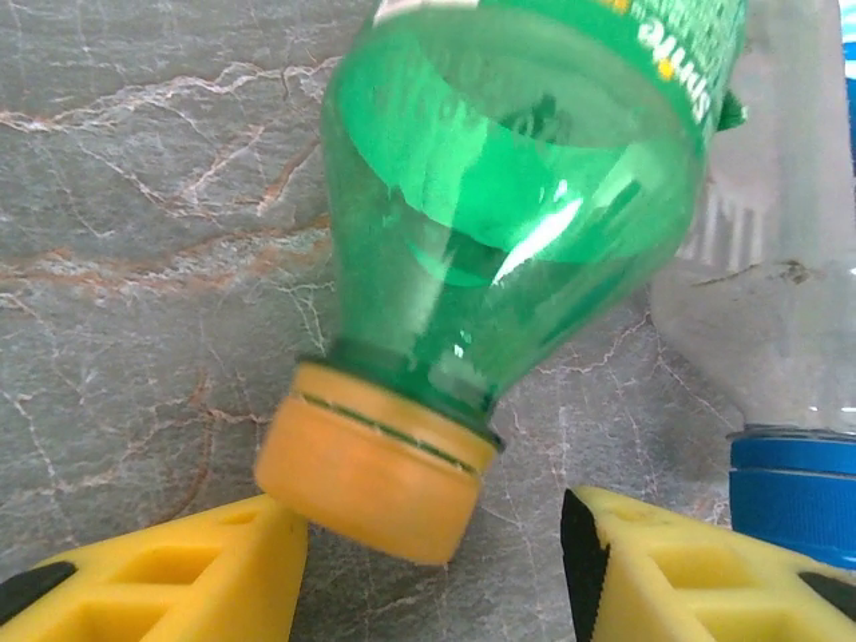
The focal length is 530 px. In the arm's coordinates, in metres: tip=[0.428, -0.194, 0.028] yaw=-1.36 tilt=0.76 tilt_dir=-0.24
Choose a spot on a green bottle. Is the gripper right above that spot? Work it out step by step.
Green bottle: at (515, 143)
Where the gripper would land: (405, 508)
Gap right in the image ≈ -0.005 m, after correcting for the viewing angle (in raw pixels, the point is right of the landing spot)
Gap up in the image ≈ 0.048 m
Image right, in the arm's axes = (cos(yaw), sin(yaw)) = (cos(-1.36), sin(-1.36)) = (0.209, -0.978)
Image up, in the arm's axes = (-sin(yaw), cos(yaw)) = (0.978, 0.209)
Move = gap right × image right + gap up × image up = -0.005 × (0.209, -0.978) + 0.048 × (0.978, 0.209) = (0.046, 0.015) m
Goal = tip + move = (0.428, -0.194) + (0.046, 0.015) = (0.474, -0.179) m
Distance to move = √(0.046² + 0.015²) = 0.048 m
Lined up (within 0.02 m)? 0.048 ≥ 0.02, so no
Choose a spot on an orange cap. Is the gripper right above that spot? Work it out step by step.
Orange cap: at (361, 460)
Where the gripper would land: (405, 508)
Gap right in the image ≈ -0.020 m
Gap up in the image ≈ 0.011 m
Image right, in the arm's axes = (cos(yaw), sin(yaw)) = (cos(-1.36), sin(-1.36)) = (0.209, -0.978)
Image up, in the arm's axes = (-sin(yaw), cos(yaw)) = (0.978, 0.209)
Move = gap right × image right + gap up × image up = -0.020 × (0.209, -0.978) + 0.011 × (0.978, 0.209) = (0.007, 0.022) m
Goal = tip + move = (0.428, -0.194) + (0.007, 0.022) = (0.435, -0.172) m
Distance to move = √(0.007² + 0.022²) = 0.023 m
Lined up (within 0.02 m)? 0.023 ≥ 0.02, so no
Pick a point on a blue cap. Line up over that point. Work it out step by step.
Blue cap: at (792, 482)
Where the gripper would land: (405, 508)
Gap right in the image ≈ 0.062 m
Gap up in the image ≈ 0.005 m
Image right, in the arm's axes = (cos(yaw), sin(yaw)) = (cos(-1.36), sin(-1.36)) = (0.209, -0.978)
Image up, in the arm's axes = (-sin(yaw), cos(yaw)) = (0.978, 0.209)
Move = gap right × image right + gap up × image up = 0.062 × (0.209, -0.978) + 0.005 × (0.978, 0.209) = (0.018, -0.060) m
Goal = tip + move = (0.428, -0.194) + (0.018, -0.060) = (0.446, -0.254) m
Distance to move = √(0.018² + (-0.060)²) = 0.063 m
Lined up to begin with (within 0.02 m)? 0.063 ≥ 0.02, so no
